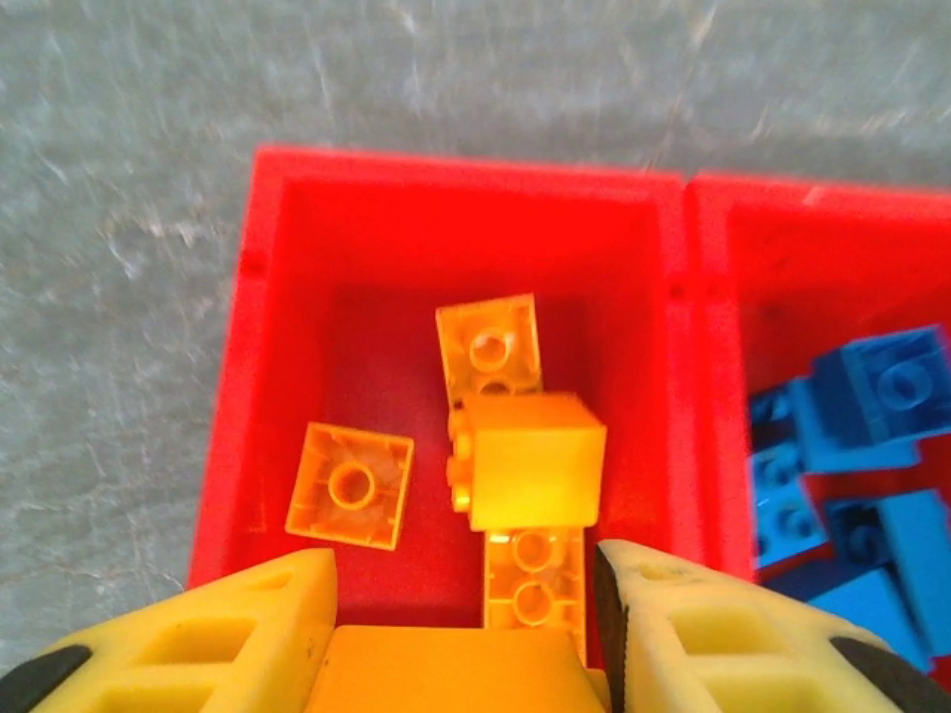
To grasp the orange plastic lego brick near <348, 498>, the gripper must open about 3 centimeters.
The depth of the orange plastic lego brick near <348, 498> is 17 centimeters.
